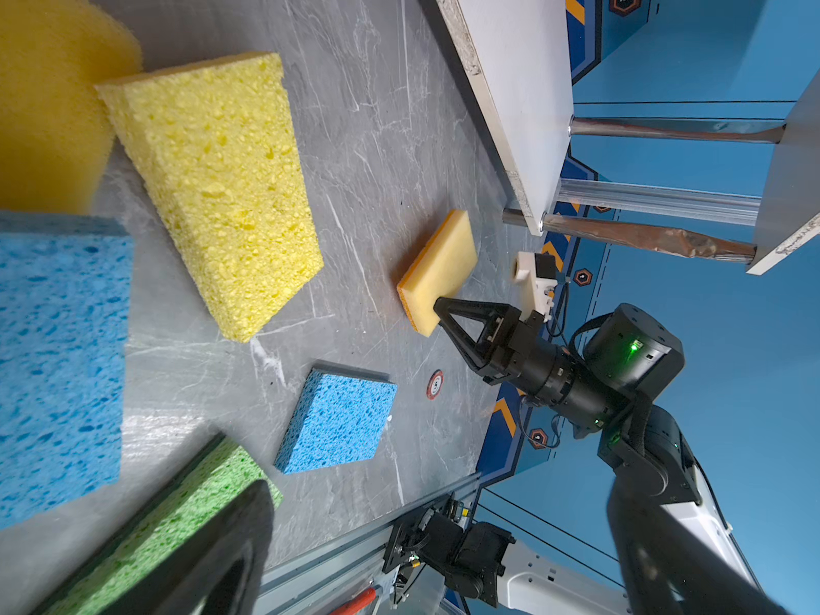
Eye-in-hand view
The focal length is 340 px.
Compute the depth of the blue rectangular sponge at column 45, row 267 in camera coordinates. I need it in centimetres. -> 10.5 centimetres.
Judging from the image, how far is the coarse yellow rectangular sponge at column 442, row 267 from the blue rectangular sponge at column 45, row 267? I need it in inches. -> 11.3 inches.
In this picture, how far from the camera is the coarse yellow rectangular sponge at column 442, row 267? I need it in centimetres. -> 36.3 centimetres.
